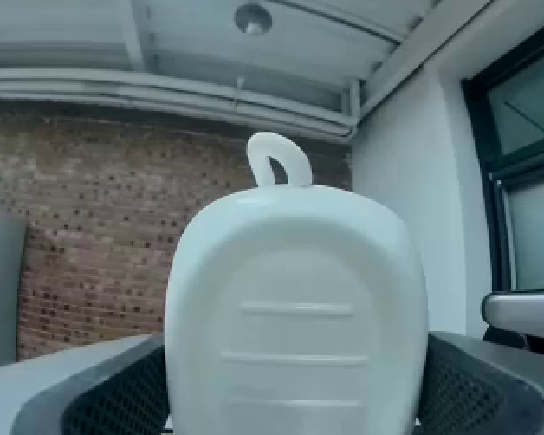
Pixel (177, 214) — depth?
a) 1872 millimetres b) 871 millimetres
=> a) 1872 millimetres
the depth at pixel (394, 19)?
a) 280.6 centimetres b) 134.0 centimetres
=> b) 134.0 centimetres
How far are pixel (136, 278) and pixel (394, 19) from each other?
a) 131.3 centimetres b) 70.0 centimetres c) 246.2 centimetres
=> c) 246.2 centimetres
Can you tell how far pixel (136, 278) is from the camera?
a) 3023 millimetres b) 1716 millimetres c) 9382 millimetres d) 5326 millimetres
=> b) 1716 millimetres
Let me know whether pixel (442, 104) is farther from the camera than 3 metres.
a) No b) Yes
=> a) No
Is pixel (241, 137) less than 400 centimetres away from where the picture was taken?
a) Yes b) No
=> a) Yes
